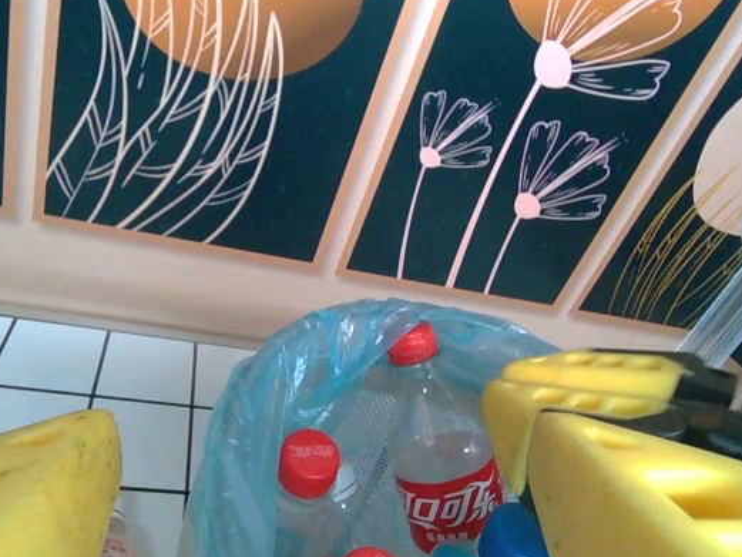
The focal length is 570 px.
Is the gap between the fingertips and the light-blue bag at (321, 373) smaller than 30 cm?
yes

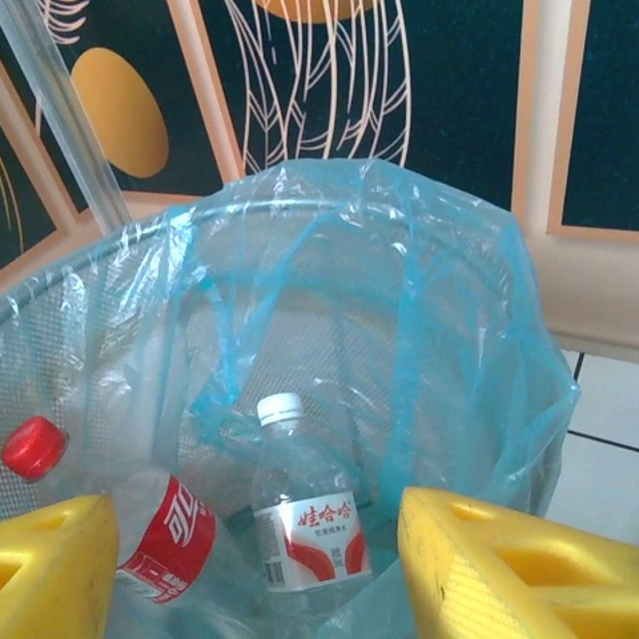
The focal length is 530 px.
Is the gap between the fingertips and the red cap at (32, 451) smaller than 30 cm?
yes

